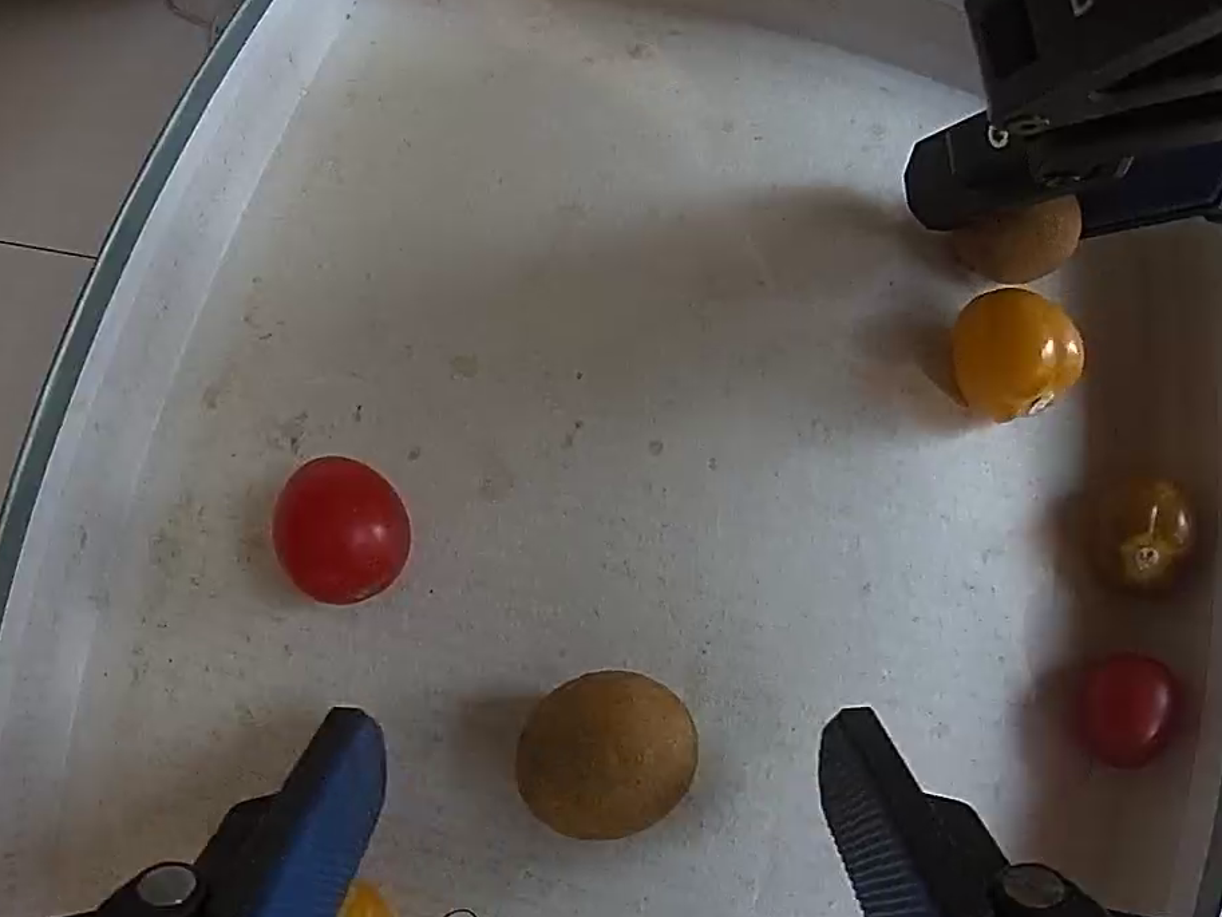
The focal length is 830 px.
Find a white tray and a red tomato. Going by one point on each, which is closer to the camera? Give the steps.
White tray: at (560, 158), depth ≈ 15.9 cm
Red tomato: at (343, 538), depth ≈ 12.1 cm
Comparison: 12.1 < 15.9
Closer: red tomato
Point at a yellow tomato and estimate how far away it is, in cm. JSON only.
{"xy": [1012, 344], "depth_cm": 13.6}
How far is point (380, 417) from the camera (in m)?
0.145
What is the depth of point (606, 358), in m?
0.148
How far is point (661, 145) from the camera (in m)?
0.161
